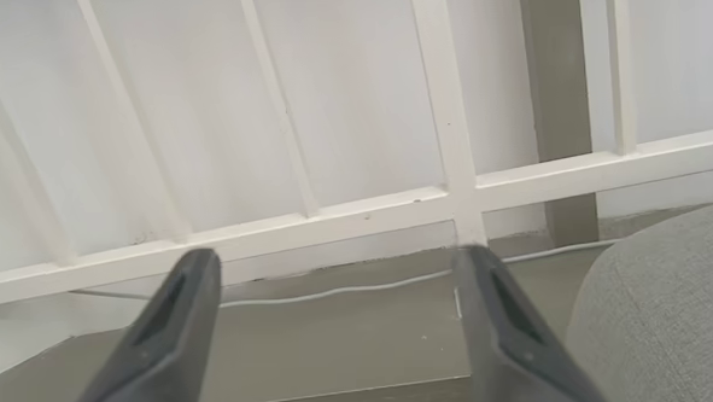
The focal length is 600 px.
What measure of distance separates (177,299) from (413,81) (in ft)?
3.010

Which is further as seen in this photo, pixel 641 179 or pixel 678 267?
pixel 641 179

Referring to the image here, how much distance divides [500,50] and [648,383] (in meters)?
0.698

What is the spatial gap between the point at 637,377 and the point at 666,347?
1.03 inches

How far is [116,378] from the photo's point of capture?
0.251ft

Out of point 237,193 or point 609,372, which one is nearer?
point 609,372

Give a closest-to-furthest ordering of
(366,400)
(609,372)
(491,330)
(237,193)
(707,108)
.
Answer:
(491,330)
(609,372)
(366,400)
(707,108)
(237,193)

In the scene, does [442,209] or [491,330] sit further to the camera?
[442,209]

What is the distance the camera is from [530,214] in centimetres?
103.8

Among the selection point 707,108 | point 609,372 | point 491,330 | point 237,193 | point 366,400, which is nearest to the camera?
point 491,330

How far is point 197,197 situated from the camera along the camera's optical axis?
107.7cm

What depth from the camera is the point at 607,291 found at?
17.19 inches

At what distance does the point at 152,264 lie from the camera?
843 mm

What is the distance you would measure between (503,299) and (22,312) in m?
1.112

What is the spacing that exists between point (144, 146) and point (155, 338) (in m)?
0.743

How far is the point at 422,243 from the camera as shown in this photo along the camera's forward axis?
1.044m

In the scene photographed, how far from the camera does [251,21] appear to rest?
27.90 inches

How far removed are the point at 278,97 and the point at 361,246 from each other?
1.353 ft

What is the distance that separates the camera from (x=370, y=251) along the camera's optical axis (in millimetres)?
1074

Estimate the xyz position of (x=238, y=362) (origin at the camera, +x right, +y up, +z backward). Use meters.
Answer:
(-0.176, -0.241, -0.858)

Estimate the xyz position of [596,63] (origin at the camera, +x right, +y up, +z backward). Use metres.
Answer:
(0.354, 0.202, -0.902)

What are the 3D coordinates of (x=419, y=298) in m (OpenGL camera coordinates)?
(0.095, -0.151, -0.908)

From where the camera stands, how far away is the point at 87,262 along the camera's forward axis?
86.4 cm
